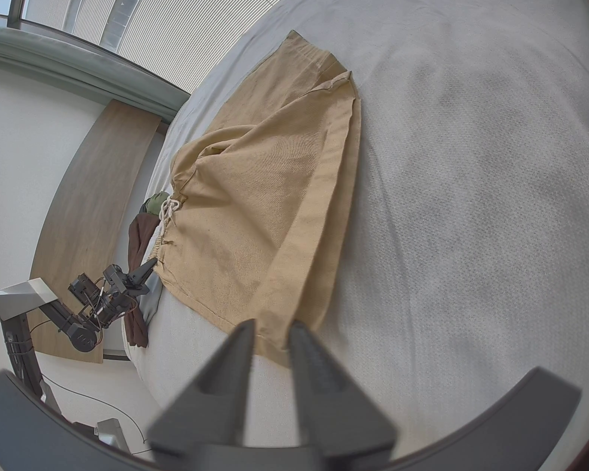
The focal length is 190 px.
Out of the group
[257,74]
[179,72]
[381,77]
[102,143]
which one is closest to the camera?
[381,77]

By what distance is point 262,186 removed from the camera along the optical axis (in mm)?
175

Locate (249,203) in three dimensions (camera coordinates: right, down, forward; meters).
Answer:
(-0.043, -0.031, 0.181)

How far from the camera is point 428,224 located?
0.107 metres

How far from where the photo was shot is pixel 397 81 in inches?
4.96

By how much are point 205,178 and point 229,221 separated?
0.282 feet

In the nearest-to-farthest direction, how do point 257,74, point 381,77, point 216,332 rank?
point 381,77
point 216,332
point 257,74

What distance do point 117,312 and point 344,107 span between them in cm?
55.2

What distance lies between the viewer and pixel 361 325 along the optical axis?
0.118m

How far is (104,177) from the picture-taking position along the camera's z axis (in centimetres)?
70.8

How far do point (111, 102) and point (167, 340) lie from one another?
146.5 cm

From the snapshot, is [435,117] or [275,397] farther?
[275,397]

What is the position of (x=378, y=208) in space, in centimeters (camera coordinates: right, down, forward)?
(5.7, -1.7, 12.6)

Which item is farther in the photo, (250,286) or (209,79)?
(209,79)

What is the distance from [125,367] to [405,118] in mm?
1168

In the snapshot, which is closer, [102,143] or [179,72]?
[102,143]

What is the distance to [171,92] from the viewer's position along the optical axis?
2.843 feet

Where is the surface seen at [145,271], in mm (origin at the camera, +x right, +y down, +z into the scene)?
(-327, 87, 353)

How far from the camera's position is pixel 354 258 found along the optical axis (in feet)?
0.434

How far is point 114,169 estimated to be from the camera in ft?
2.460

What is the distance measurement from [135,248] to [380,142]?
0.666m

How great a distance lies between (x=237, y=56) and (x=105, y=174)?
919 mm

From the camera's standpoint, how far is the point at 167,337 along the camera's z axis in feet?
1.024
